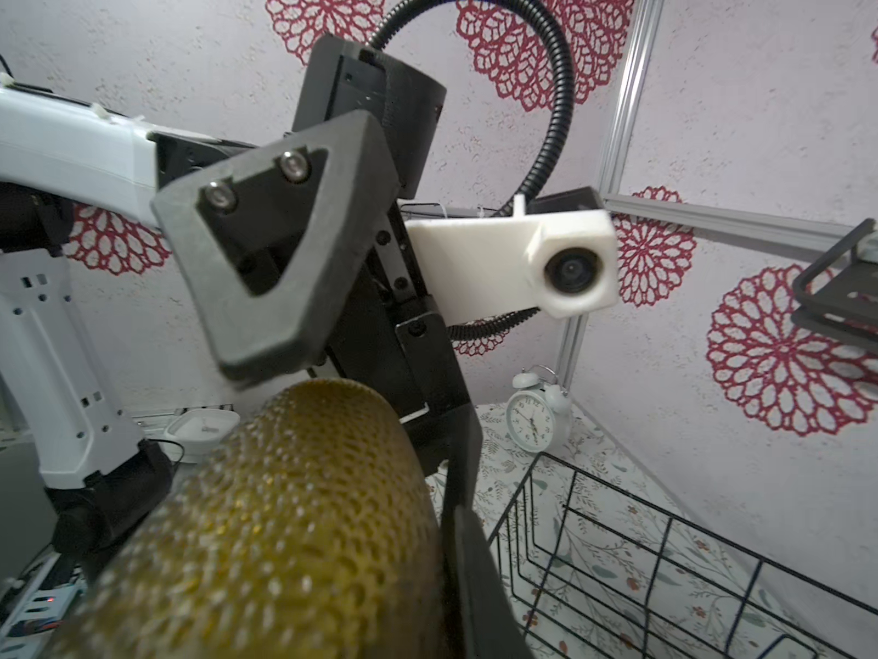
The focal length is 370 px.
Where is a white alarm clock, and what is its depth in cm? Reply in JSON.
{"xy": [540, 403], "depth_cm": 63.7}
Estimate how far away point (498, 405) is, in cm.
80.7
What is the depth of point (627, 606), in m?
0.446
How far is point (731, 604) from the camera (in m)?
0.460
